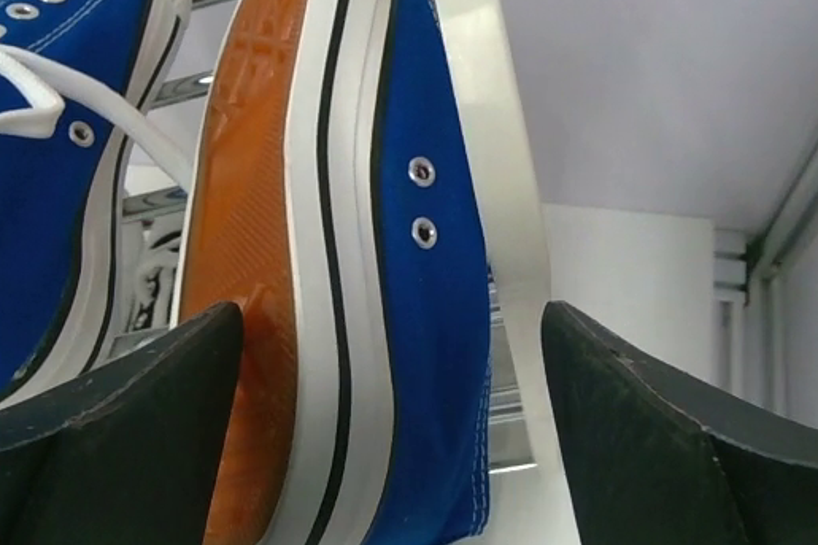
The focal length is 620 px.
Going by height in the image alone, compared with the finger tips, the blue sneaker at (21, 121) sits higher.
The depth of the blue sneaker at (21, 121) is 176 mm.
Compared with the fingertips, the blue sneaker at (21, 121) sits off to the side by 106 mm left.
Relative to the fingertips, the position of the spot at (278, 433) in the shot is lower.
